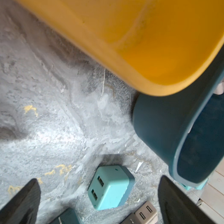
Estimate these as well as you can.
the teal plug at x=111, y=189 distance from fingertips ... 7.6cm.
